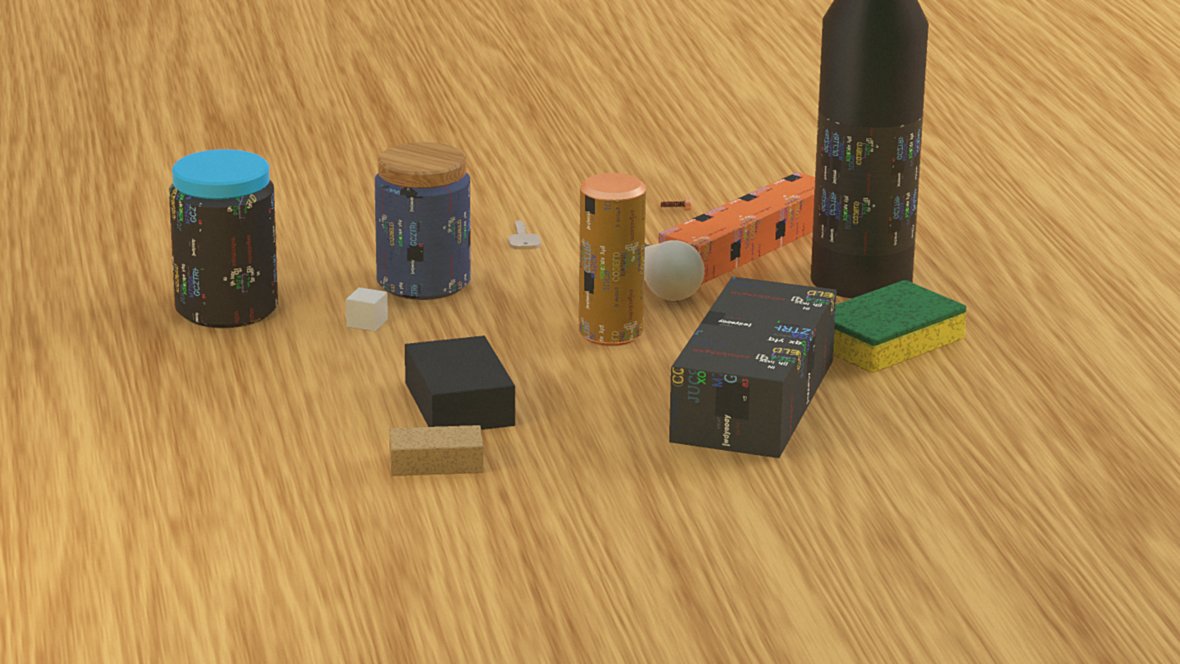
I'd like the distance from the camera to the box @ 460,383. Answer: ~7.3 ft
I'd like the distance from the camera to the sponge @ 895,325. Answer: ~7.7 ft
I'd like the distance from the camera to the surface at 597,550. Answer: ~6.7 ft
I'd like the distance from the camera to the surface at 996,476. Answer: ~7.1 ft
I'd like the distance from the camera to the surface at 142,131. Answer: ~9.2 ft
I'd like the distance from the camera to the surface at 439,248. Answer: ~8.0 ft
